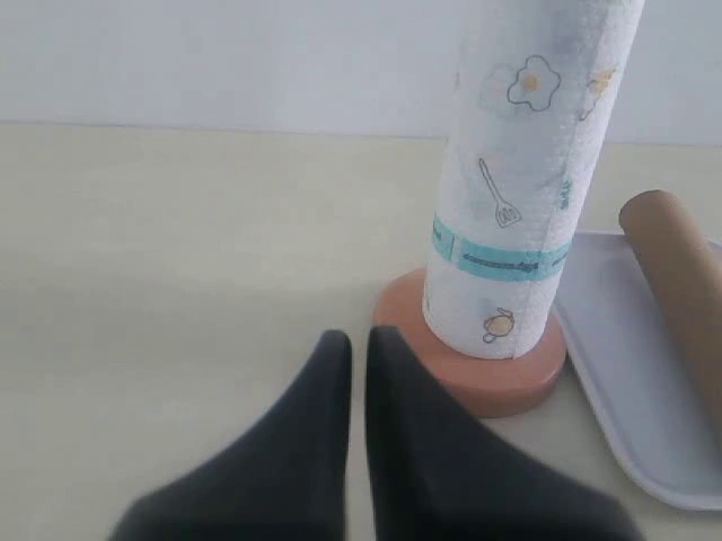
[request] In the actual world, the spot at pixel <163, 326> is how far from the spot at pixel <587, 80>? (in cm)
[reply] approx. 30.5 cm
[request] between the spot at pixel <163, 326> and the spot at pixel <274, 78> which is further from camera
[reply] the spot at pixel <274, 78>
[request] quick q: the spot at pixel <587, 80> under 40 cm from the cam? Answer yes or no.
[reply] yes
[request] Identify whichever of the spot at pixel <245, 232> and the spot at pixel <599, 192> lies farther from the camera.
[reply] the spot at pixel <599, 192>
